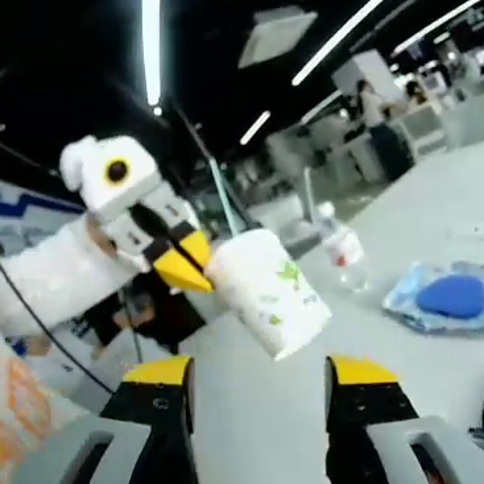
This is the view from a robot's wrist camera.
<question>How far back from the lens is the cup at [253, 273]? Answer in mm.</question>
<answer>188 mm</answer>
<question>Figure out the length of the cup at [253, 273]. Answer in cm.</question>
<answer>8.9 cm</answer>
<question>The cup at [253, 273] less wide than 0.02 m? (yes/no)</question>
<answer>no</answer>
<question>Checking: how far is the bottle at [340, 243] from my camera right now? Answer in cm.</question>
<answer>46.2 cm</answer>
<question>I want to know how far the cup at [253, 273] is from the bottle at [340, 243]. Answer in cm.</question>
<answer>31.2 cm</answer>
